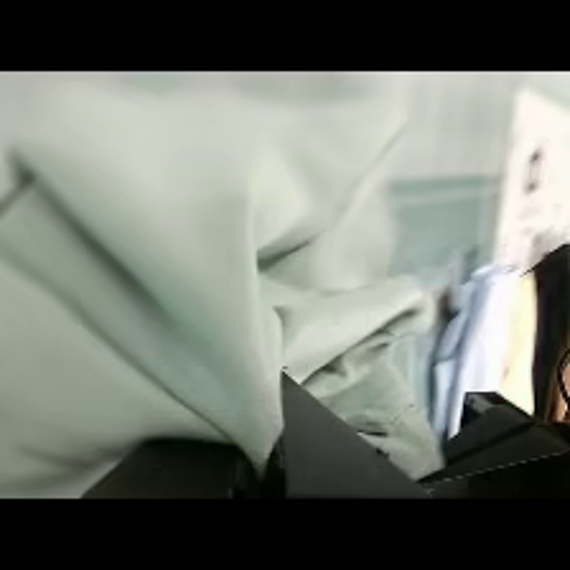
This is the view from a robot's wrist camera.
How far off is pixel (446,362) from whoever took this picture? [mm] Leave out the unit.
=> 656
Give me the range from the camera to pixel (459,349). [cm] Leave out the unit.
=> 66.0
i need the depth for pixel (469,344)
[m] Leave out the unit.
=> 0.660
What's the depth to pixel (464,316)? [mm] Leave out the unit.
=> 659
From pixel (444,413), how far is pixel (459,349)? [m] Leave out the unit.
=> 0.070
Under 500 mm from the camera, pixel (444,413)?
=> no
